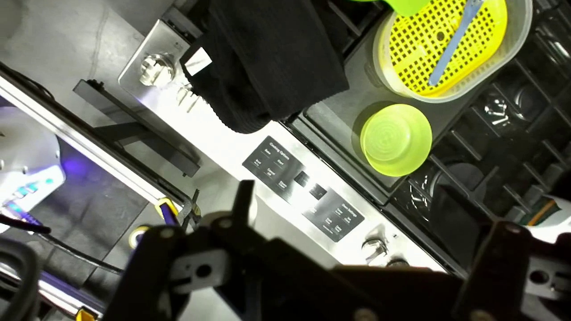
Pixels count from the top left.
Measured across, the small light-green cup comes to twelve centimetres.
